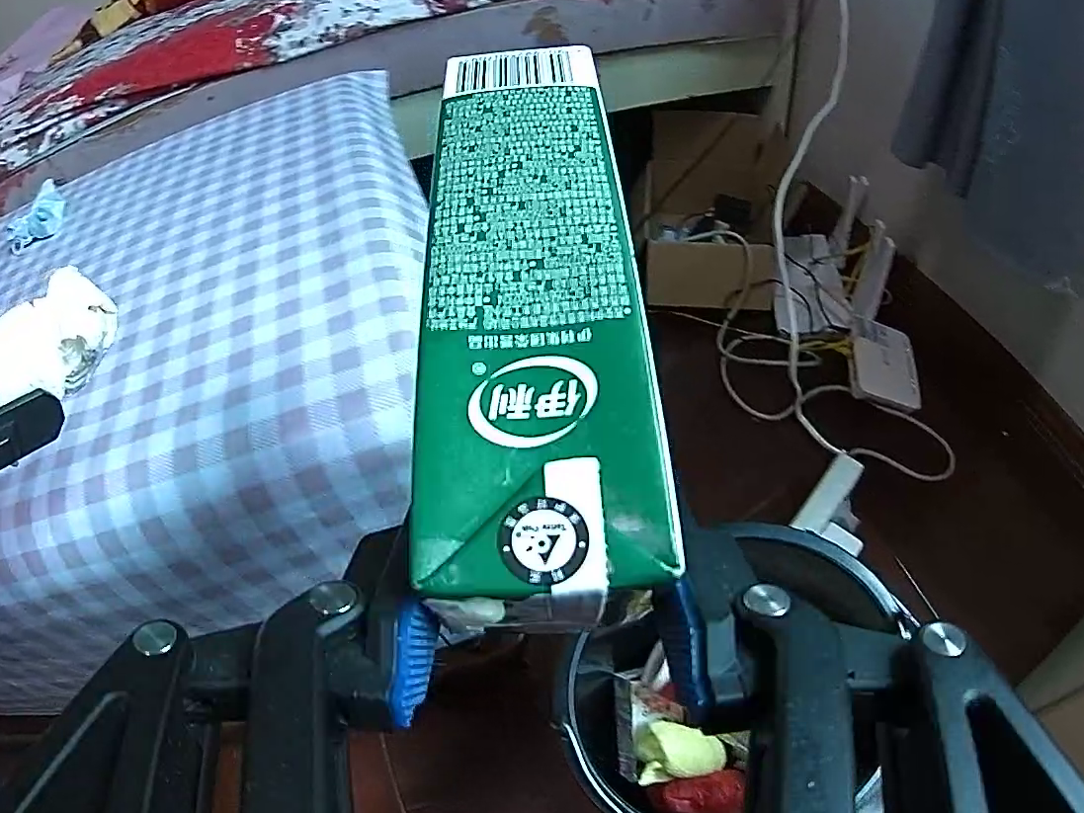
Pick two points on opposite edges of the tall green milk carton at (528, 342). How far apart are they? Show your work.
Real size ≈ 3.6 cm
Edge pixels: (418, 357), (646, 327)
Size in pixels = √((646 - 418)² + (357 - 327)²) = 230 px
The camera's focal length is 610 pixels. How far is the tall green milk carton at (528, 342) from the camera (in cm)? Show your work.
Depth = focal length · real size / size in pixels = 610 · 3.6 / 230 = 9.5 cm
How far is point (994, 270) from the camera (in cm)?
67.9
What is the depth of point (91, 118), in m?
0.586
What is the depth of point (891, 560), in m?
0.582
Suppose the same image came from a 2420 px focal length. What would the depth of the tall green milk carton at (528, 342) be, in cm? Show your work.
Depth = focal length · real size / size in pixels = 2420 · 3.6 / 230 = 37.9 cm
